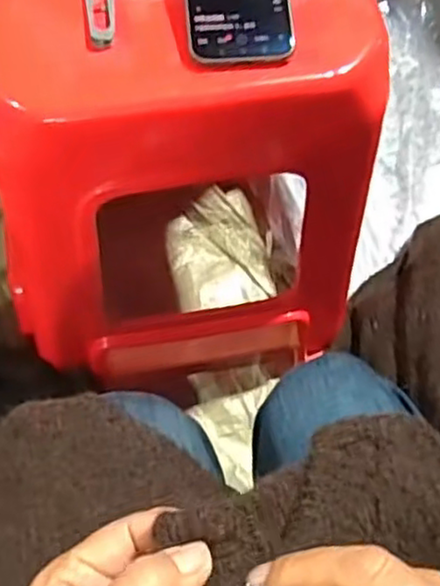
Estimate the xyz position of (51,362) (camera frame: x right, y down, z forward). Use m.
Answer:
(-0.190, 0.078, 0.783)

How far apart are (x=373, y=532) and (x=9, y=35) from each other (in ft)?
1.321

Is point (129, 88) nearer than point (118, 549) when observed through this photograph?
No

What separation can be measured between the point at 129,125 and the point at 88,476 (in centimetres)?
25.8

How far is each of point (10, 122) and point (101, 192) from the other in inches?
3.57

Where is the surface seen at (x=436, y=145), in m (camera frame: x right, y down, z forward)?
(0.344, -0.235, 1.092)

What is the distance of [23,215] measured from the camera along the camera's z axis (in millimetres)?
565

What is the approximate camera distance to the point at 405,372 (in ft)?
2.592

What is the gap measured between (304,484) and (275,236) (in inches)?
25.56

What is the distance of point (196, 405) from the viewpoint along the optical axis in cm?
88.4

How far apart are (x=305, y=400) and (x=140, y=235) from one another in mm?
530

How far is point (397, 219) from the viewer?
101.4 cm

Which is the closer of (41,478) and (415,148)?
(41,478)

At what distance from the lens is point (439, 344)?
0.769 m

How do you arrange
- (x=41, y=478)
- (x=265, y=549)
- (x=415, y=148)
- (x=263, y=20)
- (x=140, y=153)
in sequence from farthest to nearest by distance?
(x=415, y=148) → (x=140, y=153) → (x=263, y=20) → (x=41, y=478) → (x=265, y=549)

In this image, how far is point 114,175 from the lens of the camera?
21.45 inches

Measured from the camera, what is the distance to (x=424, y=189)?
3.470 ft

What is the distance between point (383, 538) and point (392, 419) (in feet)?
0.253

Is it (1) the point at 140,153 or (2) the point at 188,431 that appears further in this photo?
(1) the point at 140,153

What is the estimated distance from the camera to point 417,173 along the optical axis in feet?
3.506

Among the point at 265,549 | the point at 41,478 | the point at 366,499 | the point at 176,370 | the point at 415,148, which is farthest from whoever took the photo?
the point at 415,148

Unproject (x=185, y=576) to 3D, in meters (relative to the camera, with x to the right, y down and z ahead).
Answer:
(-0.013, 0.103, 0.258)

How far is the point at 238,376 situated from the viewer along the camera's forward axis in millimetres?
896
